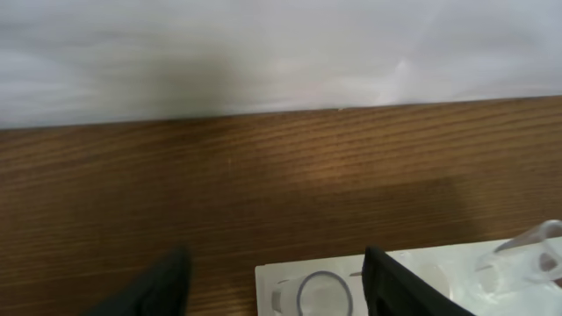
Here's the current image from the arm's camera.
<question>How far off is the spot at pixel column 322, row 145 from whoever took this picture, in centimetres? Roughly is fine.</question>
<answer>26 centimetres</answer>
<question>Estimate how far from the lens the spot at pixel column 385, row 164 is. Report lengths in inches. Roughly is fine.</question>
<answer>10 inches</answer>
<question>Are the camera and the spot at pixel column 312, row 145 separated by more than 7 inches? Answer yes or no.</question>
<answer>yes</answer>
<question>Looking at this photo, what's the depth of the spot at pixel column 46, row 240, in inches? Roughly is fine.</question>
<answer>8 inches</answer>
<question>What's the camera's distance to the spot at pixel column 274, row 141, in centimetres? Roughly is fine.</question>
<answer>26 centimetres</answer>
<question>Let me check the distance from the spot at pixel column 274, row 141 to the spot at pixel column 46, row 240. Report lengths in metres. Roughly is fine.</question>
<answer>0.19 metres</answer>
